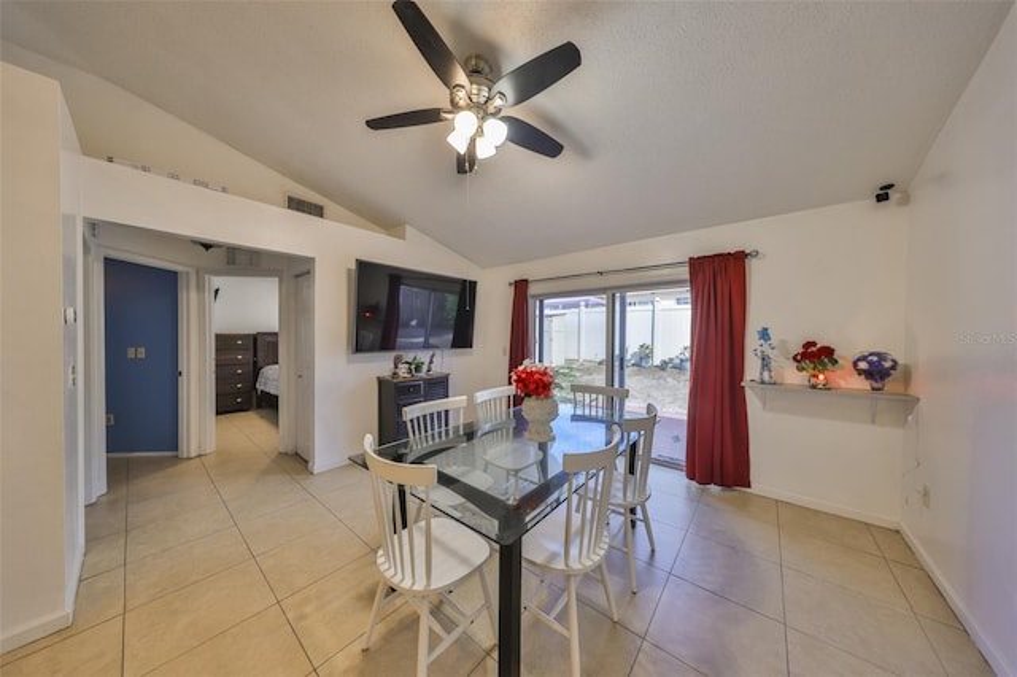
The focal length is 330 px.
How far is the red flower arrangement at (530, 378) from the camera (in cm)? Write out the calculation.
Opposite edges: (510, 379), (555, 379)
Physical size ≈ 27.2 cm
Size in the image = 555 - 510 = 45 px
Depth = focal length · physical size / size in the image = 330 · 27.2 / 45 = 199.5 cm
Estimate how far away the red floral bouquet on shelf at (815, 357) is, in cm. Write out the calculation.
Opposite edges: (791, 358), (838, 359)
Physical size ≈ 33.5 cm
Size in the image = √((838 - 791)² + (359 - 358)²) = 47 px
Depth = focal length · physical size / size in the image = 330 · 33.5 / 47 = 235.2 cm
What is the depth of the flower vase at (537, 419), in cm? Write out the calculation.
Opposite edges: (539, 397), (539, 442)
Physical size ≈ 28.1 cm
Size in the image = 442 - 397 = 45 px
Depth = focal length · physical size / size in the image = 330 · 28.1 / 45 = 206.1 cm
